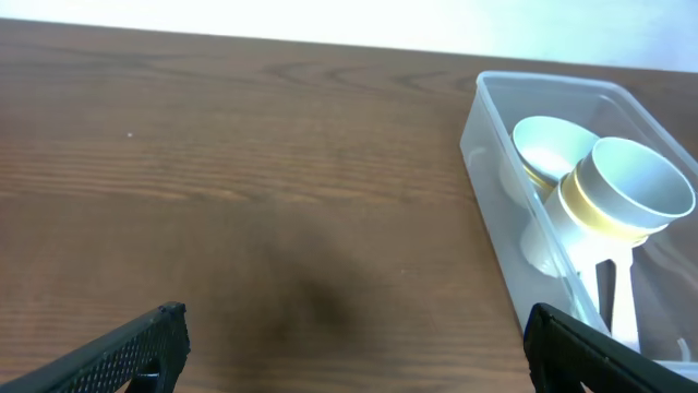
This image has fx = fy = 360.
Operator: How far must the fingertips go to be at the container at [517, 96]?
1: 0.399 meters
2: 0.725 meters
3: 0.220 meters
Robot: 1: 0.399 meters
